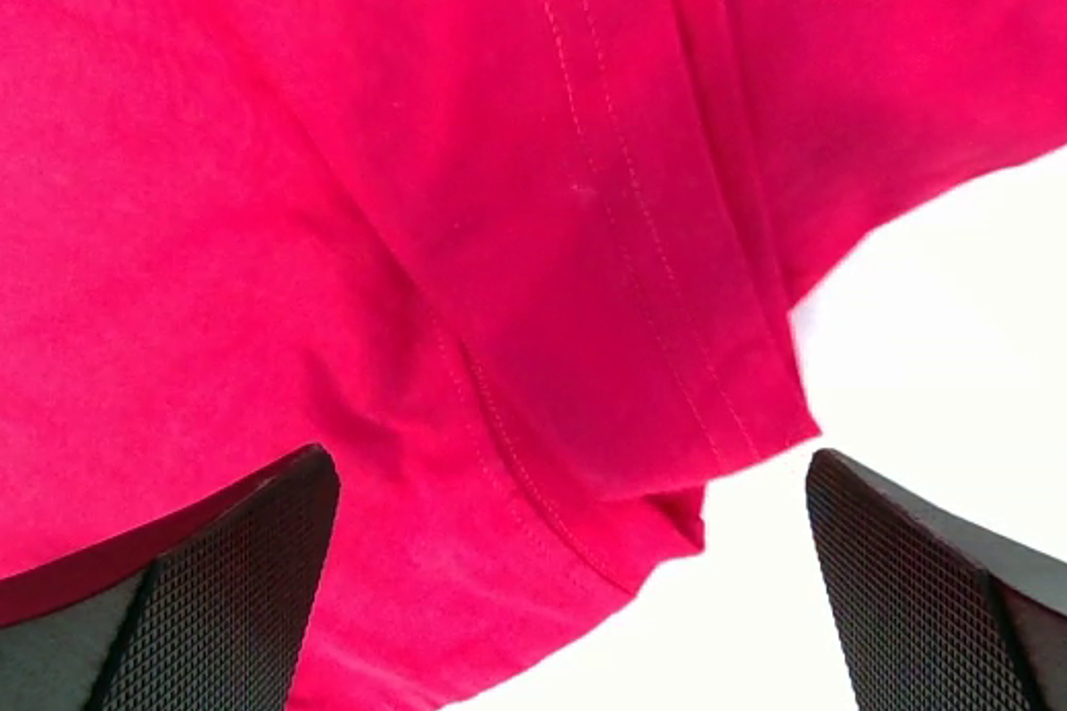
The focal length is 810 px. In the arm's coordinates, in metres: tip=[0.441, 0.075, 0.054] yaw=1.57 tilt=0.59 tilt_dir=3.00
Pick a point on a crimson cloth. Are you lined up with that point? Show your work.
Crimson cloth: pixel (447, 181)
Going straight down, the gripper lands at: (558, 426)
Gap right in the image ≈ -0.021 m
Gap up in the image ≈ 0.050 m
Image right, in the arm's axes = (cos(yaw), sin(yaw)) = (cos(1.57), sin(1.57)) = (0.001, 1.000)
Image up, in the arm's axes = (-sin(yaw), cos(yaw)) = (-1.000, 0.001)
Move = gap right × image right + gap up × image up = -0.021 × (0.001, 1.000) + 0.050 × (-1.000, 0.001) = (-0.050, -0.021) m
Target = tip + move = (0.441, 0.075) + (-0.050, -0.021) = (0.391, 0.054) m
Distance to move = √((-0.050)² + (-0.021)²) = 0.054 m
Lined up (within 0.02 m)? 0.054 ≥ 0.02, so no
